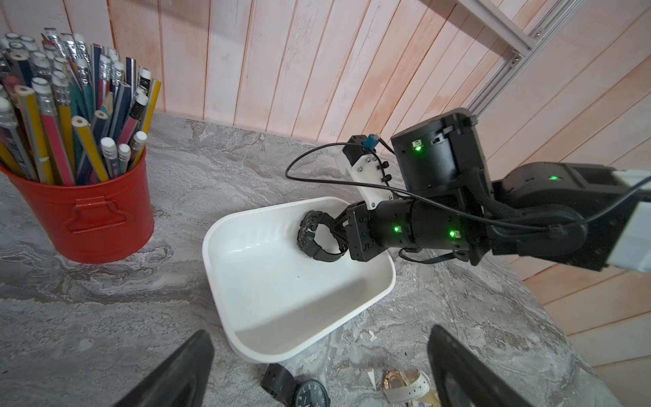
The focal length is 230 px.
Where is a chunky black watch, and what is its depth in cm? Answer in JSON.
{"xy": [315, 218], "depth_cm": 33.6}
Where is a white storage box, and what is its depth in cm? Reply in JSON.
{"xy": [285, 297], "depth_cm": 30.3}
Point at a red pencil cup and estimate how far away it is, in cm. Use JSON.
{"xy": [96, 219], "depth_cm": 20.6}
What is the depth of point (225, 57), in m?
0.42
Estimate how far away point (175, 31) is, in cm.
37.6
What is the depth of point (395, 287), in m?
0.39
